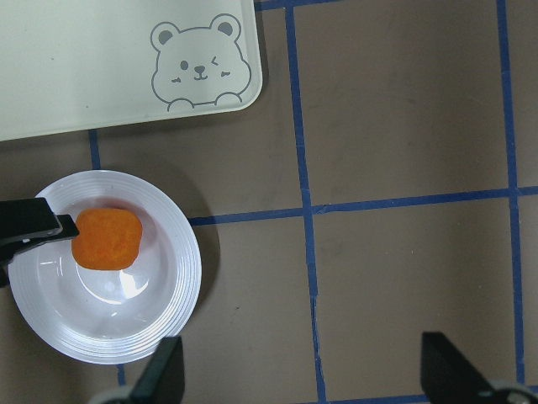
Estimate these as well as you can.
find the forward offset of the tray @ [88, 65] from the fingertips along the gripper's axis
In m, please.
About 0.318 metres

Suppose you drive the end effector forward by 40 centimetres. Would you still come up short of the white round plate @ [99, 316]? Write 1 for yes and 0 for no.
0

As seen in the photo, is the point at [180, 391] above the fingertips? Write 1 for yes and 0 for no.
0

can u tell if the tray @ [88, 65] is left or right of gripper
Left

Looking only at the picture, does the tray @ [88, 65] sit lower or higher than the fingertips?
Higher

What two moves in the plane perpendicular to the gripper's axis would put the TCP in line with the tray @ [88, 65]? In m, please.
Left 0.226 metres, up 0.184 metres

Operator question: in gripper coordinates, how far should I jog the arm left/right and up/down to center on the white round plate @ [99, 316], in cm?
Left 21.9 centimetres, down 11.3 centimetres

